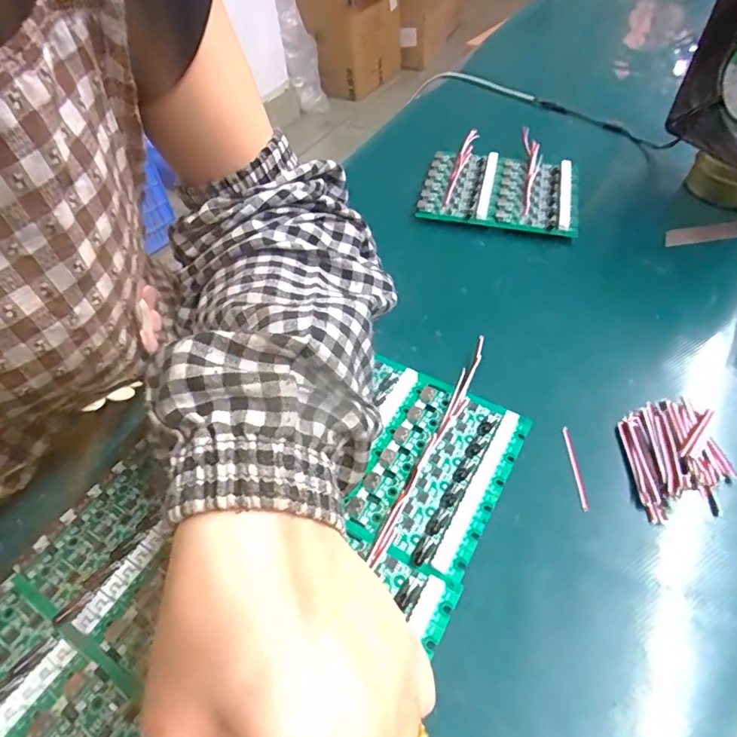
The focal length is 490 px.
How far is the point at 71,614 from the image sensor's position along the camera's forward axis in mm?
219

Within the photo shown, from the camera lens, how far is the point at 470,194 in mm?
410

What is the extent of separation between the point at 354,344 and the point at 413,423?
8.2 cm

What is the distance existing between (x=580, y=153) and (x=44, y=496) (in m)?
0.52

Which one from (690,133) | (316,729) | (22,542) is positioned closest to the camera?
(316,729)

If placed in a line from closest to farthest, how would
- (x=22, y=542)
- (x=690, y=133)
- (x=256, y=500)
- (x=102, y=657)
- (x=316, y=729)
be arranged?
(x=316, y=729)
(x=256, y=500)
(x=102, y=657)
(x=22, y=542)
(x=690, y=133)

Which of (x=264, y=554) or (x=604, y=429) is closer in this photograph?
(x=264, y=554)

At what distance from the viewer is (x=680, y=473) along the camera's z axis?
241mm

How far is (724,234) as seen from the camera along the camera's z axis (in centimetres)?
37.1

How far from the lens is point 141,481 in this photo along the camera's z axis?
0.860 ft

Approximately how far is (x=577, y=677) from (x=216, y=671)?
14.9 cm

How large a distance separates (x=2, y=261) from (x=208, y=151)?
0.405 feet

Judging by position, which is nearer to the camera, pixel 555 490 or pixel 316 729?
pixel 316 729

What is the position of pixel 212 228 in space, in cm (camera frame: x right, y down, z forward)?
(-8.5, -7.6, 26.8)

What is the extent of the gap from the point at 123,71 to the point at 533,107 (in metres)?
0.45

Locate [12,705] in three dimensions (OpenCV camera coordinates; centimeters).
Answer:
(-14.4, 13.6, 19.8)

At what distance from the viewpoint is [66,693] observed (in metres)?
0.20

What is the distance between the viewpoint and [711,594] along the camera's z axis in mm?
219

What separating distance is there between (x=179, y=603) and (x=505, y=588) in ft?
0.47

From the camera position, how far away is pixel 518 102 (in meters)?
0.52

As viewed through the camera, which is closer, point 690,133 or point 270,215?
point 270,215

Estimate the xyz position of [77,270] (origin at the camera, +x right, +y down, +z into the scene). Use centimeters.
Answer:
(-10.7, -3.6, 18.0)

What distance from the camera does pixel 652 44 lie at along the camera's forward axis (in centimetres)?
96.8
